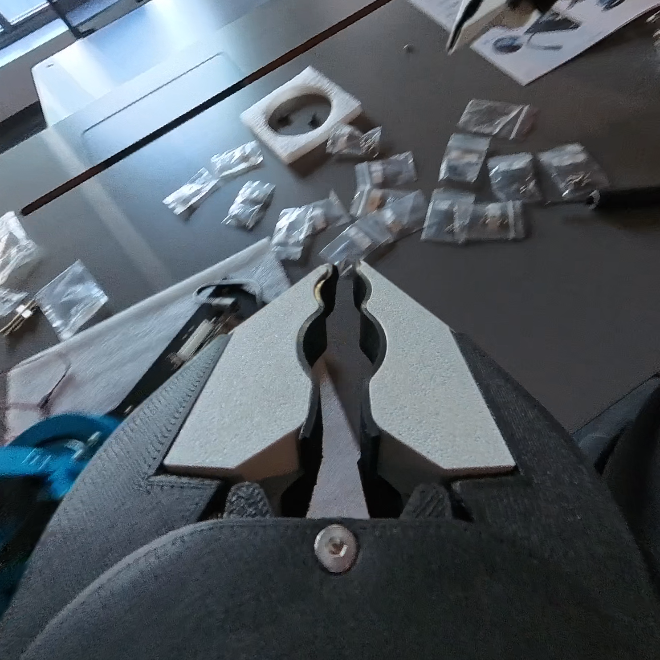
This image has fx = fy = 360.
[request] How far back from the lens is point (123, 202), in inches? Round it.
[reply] 19
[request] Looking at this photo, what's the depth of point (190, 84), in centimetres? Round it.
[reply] 53
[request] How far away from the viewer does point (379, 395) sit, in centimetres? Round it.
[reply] 8
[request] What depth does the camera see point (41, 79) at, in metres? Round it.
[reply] 1.45
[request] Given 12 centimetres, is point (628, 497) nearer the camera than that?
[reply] No
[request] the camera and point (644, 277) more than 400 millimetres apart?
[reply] No
